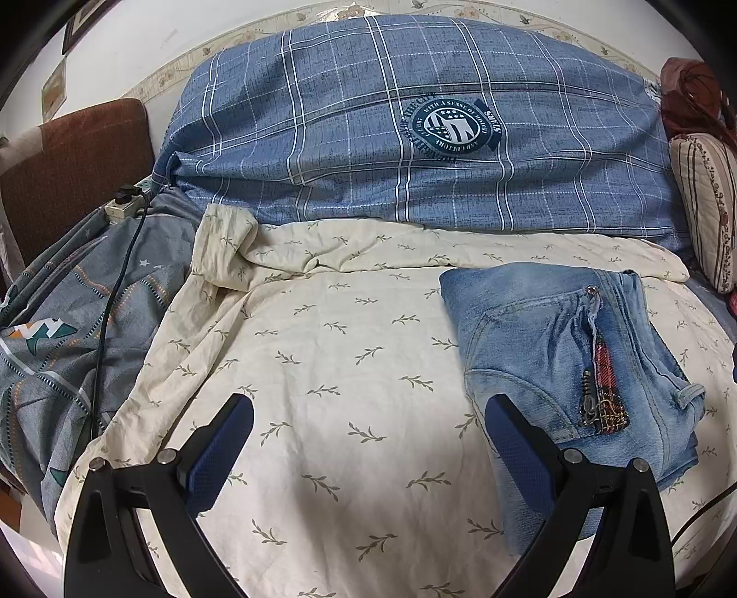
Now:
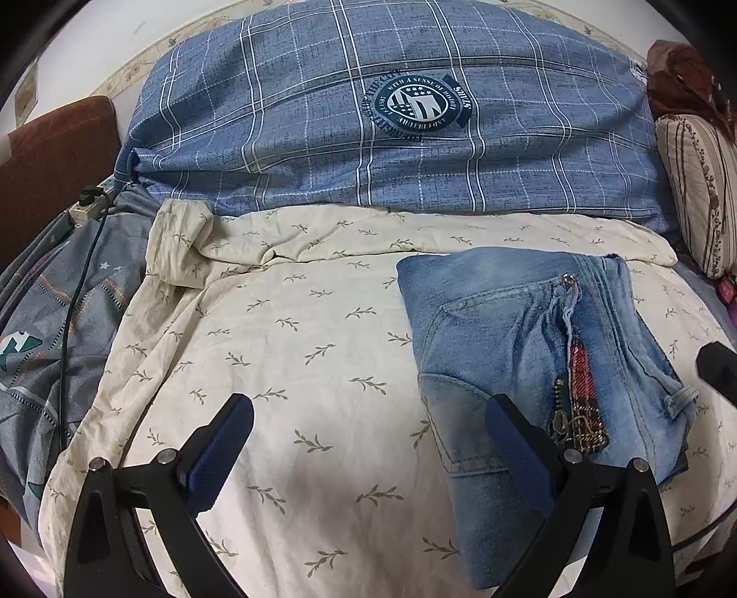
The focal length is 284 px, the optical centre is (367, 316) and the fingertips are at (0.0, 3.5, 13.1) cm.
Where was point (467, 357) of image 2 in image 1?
[509, 354]
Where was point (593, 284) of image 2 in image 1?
[612, 296]
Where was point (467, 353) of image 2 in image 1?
[509, 352]
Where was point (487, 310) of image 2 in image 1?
[524, 316]
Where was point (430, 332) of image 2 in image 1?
[476, 334]
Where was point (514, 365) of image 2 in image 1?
[550, 360]
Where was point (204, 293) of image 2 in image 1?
[249, 296]
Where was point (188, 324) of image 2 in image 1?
[233, 325]
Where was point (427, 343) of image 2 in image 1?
[473, 343]
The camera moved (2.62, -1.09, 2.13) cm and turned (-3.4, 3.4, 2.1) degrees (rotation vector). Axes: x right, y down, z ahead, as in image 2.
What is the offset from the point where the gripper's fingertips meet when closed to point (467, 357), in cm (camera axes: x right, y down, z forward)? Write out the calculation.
In image 1: (509, 354)
Lens distortion: too large to triangulate
Depth: about 14.4 cm
Right of the camera: about 5.3 cm
Down from the camera: about 2.2 cm
From the fingertips = (right, down, depth) - fingertips = (5.3, 2.2, 14.4) - (0.0, 3.5, 13.1) = (5.3, -1.3, 1.3) cm
Would the fingertips close on that exact spot? no
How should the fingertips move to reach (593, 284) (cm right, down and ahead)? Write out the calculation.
In image 1: (612, 296)
Lens distortion: too large to triangulate
Depth: about 15.5 cm
Right of the camera: about 16.3 cm
Down from the camera: about -2.3 cm
From the fingertips = (right, down, depth) - fingertips = (16.3, -2.3, 15.5) - (0.0, 3.5, 13.1) = (16.3, -5.8, 2.4) cm
Would the fingertips close on that exact spot? no
